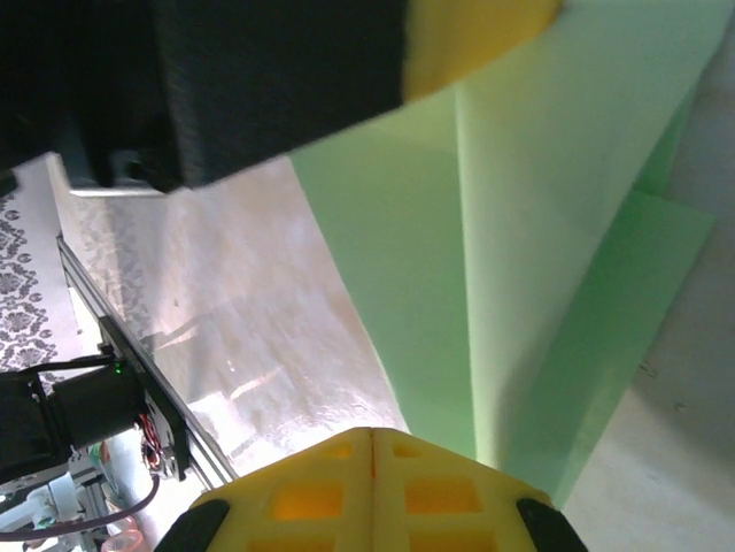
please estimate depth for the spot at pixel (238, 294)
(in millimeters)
It's roughly 213 millimeters from the lens.
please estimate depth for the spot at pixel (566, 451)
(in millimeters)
It's roughly 95 millimeters from the lens.
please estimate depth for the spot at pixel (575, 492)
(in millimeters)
It's roughly 103 millimeters from the lens.
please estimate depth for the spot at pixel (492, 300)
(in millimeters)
It's roughly 107 millimeters from the lens.
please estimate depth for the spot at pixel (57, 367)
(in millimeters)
It's roughly 389 millimeters from the lens.
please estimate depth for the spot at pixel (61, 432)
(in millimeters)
It's roughly 356 millimeters from the lens.
